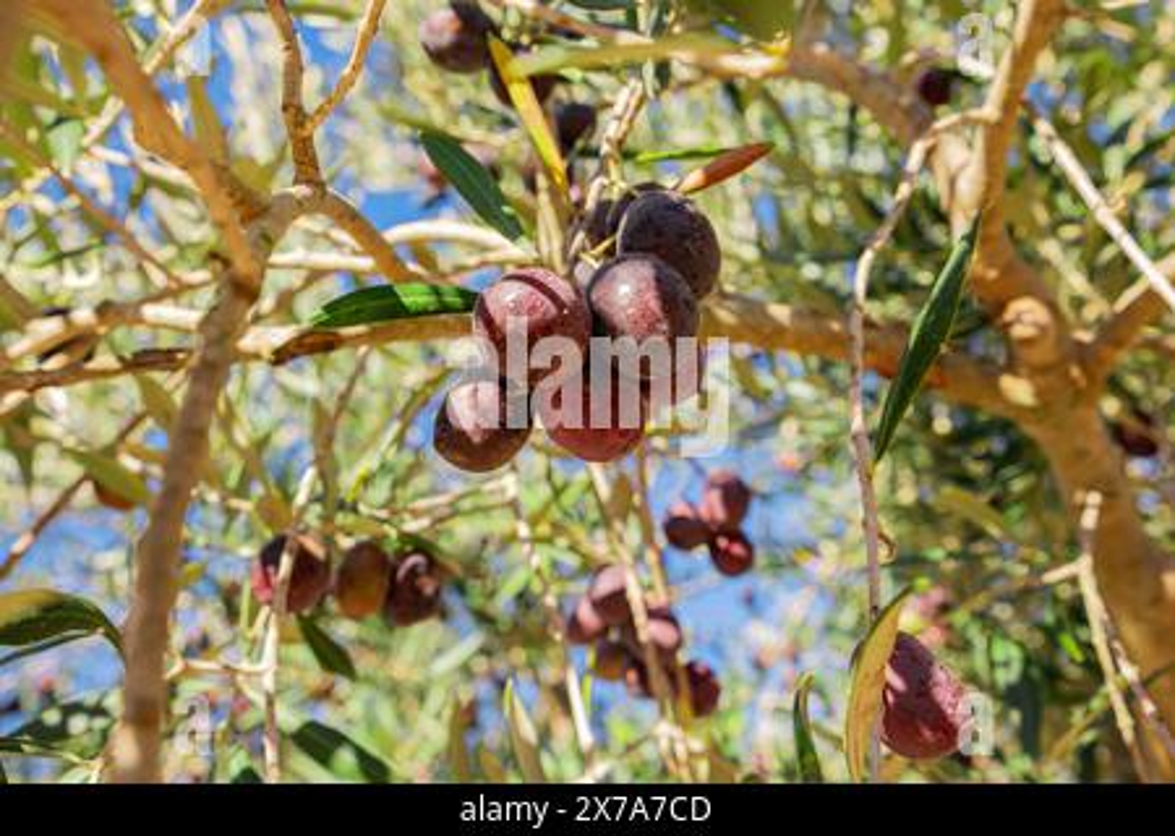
Can u tell how long the olive fruit located at x=920, y=704 is 2.1 centimeters.
What gripper opening do I need for the olive fruit located at x=920, y=704? 1.4 centimeters.
Please estimate the real-world length of the narrow green leaf located at x=925, y=338, taking its longest visible dimension. 4.7 centimeters.
How far does the cluster of ripe olives located at x=580, y=330 sit from the olive fruit located at x=920, y=704? 8.6 centimeters.
